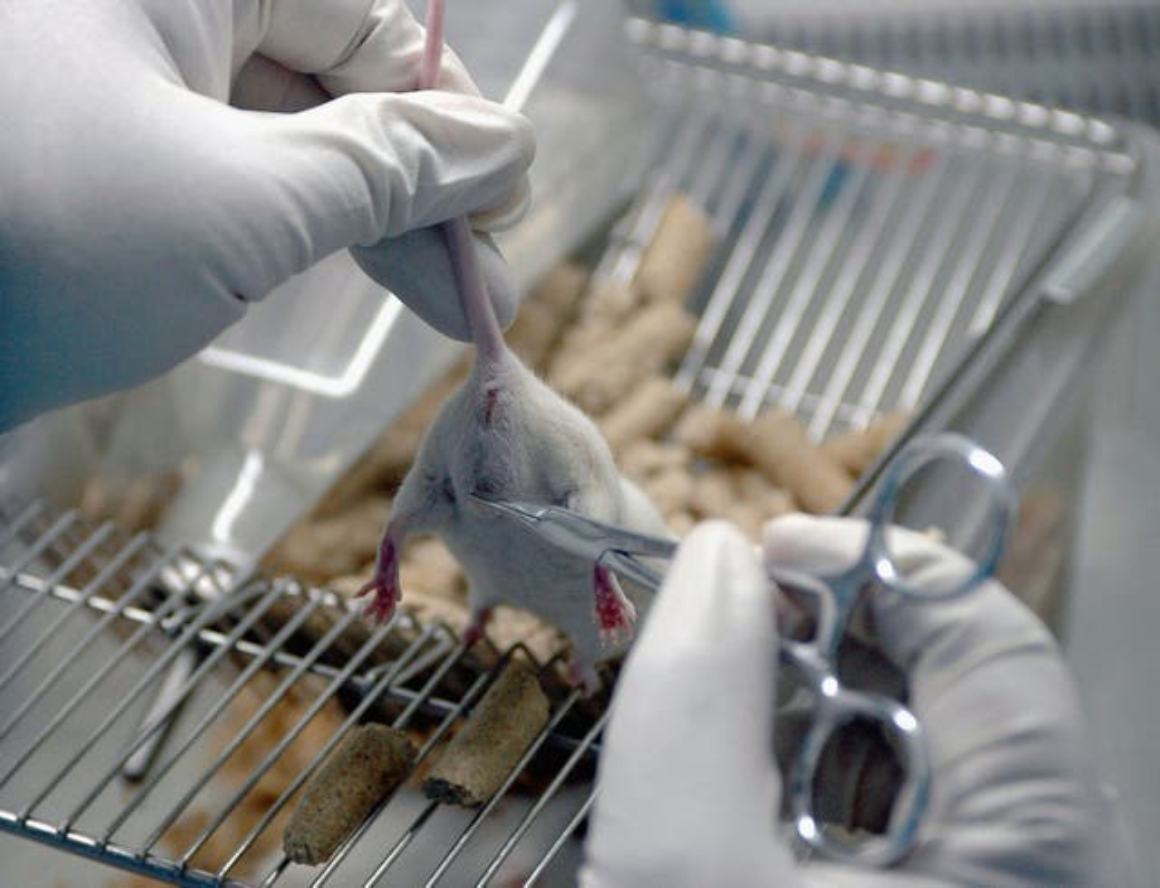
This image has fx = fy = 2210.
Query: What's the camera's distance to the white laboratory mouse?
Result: 43.1 centimeters.
